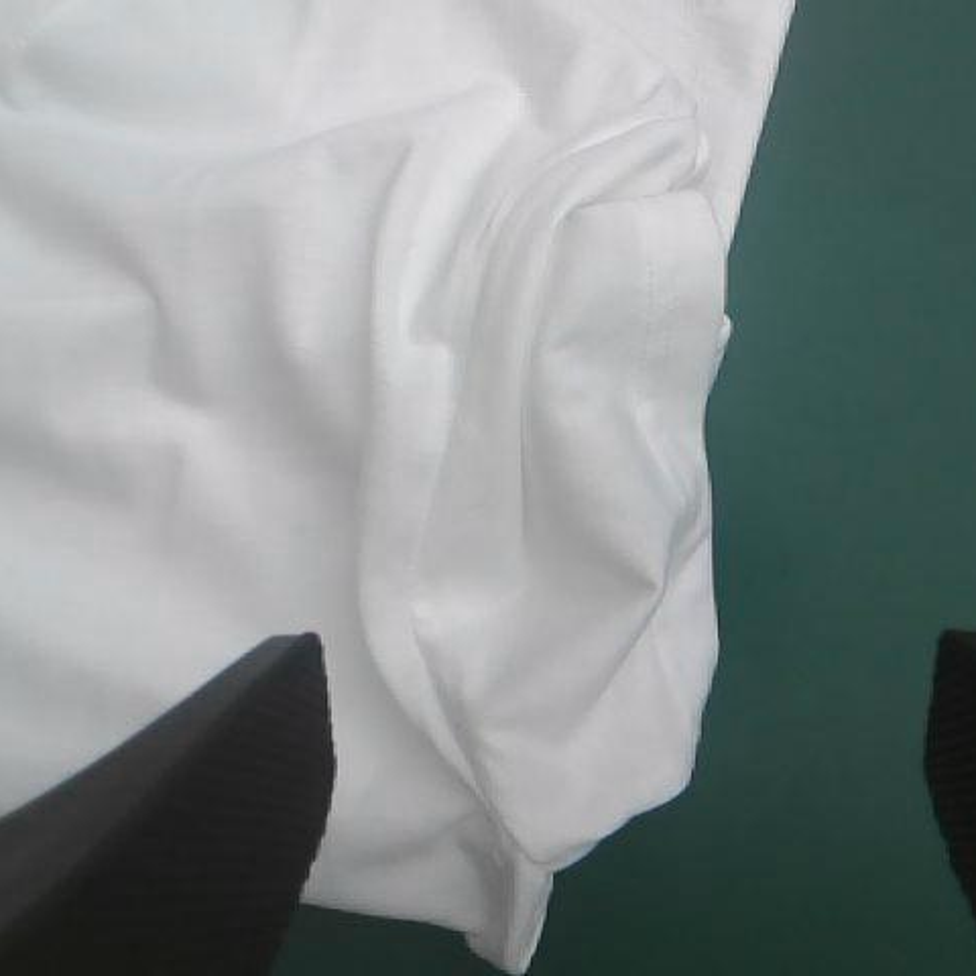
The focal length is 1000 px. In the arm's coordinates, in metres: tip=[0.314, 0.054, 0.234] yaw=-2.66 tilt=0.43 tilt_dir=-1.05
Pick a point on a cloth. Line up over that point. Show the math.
Cloth: pixel (344, 324)
Where the gripper would land: (623, 597)
Gap right in the image ≈ -0.075 m
Gap up in the image ≈ 0.072 m
Image right, in the arm's axes = (cos(yaw), sin(yaw)) = (cos(-2.66), sin(-2.66)) = (-0.886, -0.463)
Image up, in the arm's axes = (-sin(yaw), cos(yaw)) = (0.463, -0.886)
Move = gap right × image right + gap up × image up = -0.075 × (-0.886, -0.463) + 0.072 × (0.463, -0.886) = (0.100, -0.029) m
New position = tip + move = (0.314, 0.054) + (0.100, -0.029) = (0.414, 0.025) m
Length of the move = √(0.100² + (-0.029)²) = 0.104 m
Lined up already (within 0.02 m)? 0.104 ≥ 0.02, so no
